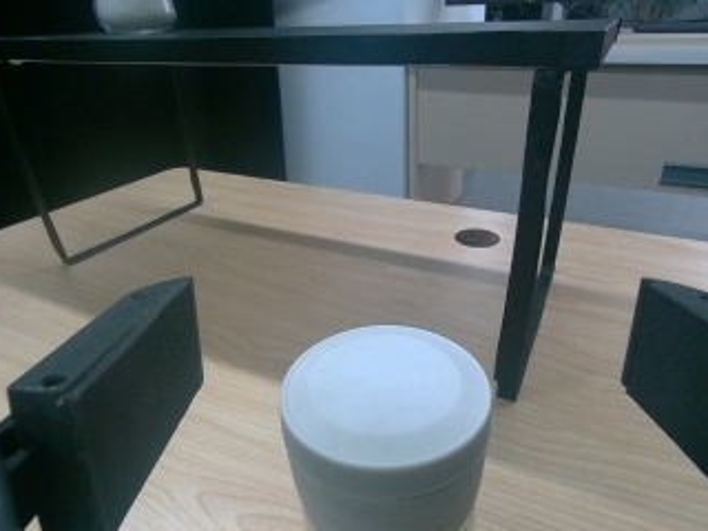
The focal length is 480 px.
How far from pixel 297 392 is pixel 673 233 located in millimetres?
2473

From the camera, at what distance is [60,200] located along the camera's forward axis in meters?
1.01

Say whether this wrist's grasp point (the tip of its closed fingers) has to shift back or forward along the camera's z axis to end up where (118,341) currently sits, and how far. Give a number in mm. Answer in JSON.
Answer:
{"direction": "back", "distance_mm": 42}

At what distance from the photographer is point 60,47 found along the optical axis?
0.42 m

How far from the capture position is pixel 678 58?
4.573 ft

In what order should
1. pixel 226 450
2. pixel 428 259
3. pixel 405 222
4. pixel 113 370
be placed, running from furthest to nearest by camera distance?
pixel 405 222 → pixel 428 259 → pixel 226 450 → pixel 113 370

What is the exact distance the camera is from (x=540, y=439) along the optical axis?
338 millimetres

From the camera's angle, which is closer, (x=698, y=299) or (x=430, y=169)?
(x=698, y=299)

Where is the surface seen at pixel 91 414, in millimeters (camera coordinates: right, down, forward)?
(-34, 19, 62)

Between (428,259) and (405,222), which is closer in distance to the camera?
(428,259)

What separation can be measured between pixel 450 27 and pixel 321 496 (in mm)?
278

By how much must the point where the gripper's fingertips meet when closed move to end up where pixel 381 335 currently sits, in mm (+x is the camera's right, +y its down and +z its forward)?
(-3, 17, 54)

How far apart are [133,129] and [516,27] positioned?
1.04 meters

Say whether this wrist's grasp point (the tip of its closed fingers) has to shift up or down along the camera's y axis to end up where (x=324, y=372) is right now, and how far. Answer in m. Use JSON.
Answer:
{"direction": "down", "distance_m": 0.027}

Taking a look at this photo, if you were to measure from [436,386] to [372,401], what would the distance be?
2.0 centimetres

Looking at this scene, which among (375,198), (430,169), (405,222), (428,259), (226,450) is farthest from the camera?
(430,169)

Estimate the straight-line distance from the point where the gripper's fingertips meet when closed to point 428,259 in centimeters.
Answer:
50.3

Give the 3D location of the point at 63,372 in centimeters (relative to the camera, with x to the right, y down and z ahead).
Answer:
(-3.7, 1.4, 6.2)

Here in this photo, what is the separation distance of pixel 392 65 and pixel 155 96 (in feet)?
3.30

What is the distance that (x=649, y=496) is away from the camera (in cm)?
29.2

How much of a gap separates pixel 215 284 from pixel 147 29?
0.30 metres

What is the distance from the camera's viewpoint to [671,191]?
1.58m

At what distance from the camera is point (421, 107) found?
1881 millimetres

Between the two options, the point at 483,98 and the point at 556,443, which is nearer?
the point at 556,443

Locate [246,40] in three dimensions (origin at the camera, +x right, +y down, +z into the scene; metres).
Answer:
(-0.076, -0.159, 0.343)

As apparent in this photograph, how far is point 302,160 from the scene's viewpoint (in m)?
2.16

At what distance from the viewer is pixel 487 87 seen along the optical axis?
1721 mm
